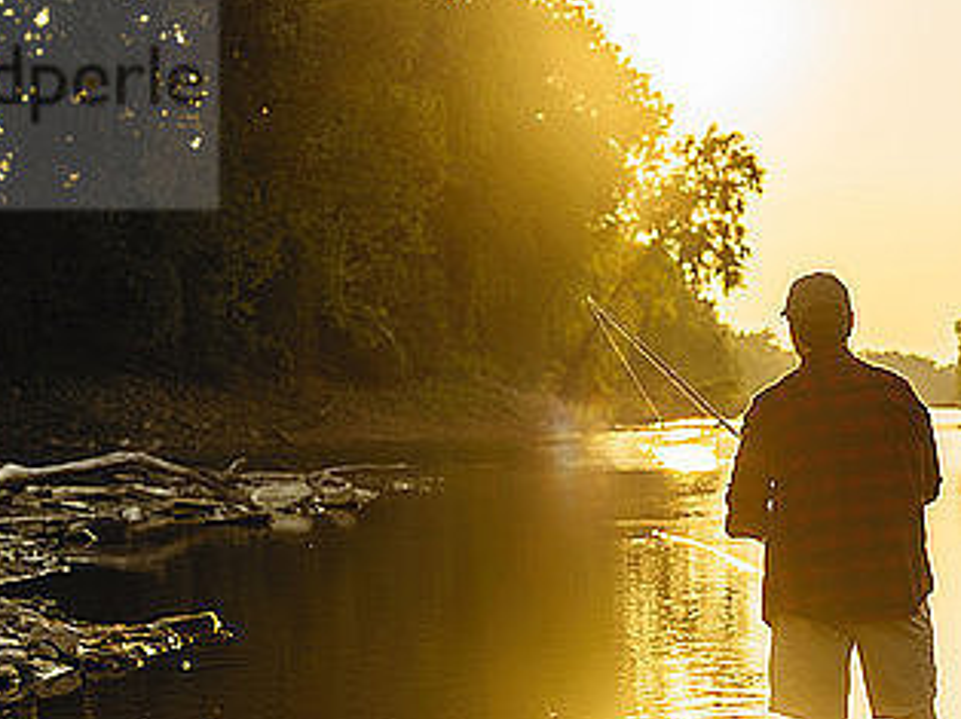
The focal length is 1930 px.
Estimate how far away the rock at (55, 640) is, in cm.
1378.9
